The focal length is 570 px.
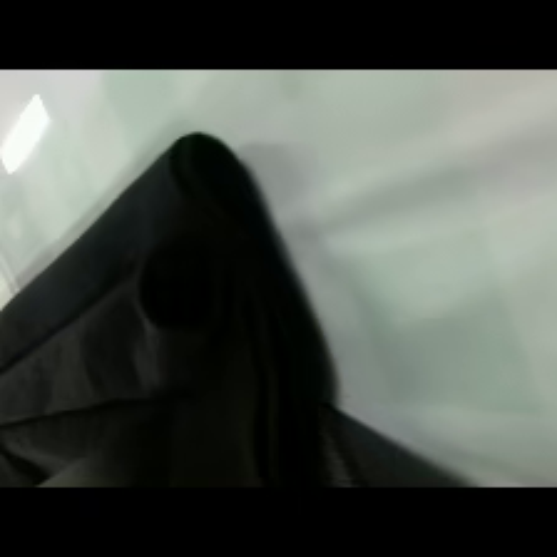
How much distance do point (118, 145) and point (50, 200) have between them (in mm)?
80

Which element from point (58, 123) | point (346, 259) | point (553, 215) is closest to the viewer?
point (553, 215)

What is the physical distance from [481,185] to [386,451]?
73mm

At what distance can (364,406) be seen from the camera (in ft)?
0.54

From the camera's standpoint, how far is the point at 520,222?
0.11m

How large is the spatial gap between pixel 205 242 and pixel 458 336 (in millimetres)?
79

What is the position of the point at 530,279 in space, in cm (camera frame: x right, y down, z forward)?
(5.7, -0.6, 11.4)

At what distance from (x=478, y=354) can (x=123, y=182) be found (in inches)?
5.70

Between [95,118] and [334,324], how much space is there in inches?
4.80

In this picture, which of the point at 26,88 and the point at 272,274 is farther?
the point at 26,88

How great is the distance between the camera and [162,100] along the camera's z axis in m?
0.18

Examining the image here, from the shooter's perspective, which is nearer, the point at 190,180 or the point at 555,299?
the point at 555,299

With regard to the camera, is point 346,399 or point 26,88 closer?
point 346,399

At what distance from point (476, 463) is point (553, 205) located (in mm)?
69

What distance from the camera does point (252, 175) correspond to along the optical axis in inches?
6.38

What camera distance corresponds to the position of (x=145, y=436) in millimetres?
162

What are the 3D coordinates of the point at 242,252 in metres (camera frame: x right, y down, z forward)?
(0.000, -0.017, 0.170)

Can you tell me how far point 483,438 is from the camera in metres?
0.14

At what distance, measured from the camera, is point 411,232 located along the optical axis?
130 millimetres

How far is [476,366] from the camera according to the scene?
0.430 ft

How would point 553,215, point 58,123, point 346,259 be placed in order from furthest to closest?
1. point 58,123
2. point 346,259
3. point 553,215

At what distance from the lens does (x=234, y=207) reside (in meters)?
0.17

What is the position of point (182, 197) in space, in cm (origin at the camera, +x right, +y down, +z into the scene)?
(-1.8, -3.4, 17.3)
